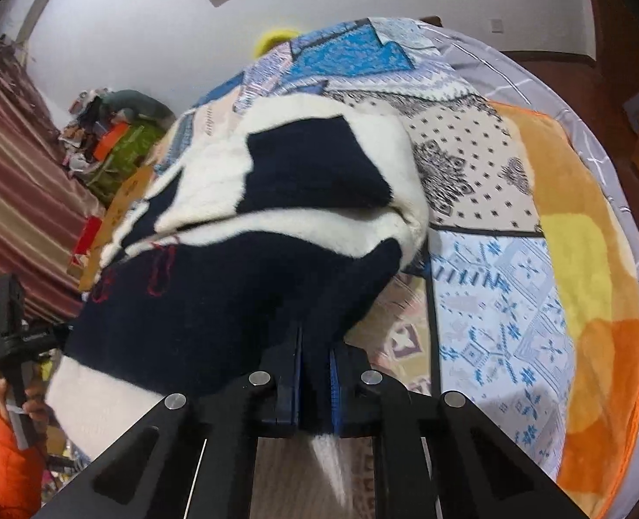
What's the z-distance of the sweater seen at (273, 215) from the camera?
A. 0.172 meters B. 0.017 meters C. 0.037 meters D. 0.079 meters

A

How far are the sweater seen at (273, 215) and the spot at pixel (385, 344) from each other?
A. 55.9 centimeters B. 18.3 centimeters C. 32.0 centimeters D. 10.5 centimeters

D

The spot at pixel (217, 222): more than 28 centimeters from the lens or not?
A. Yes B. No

B

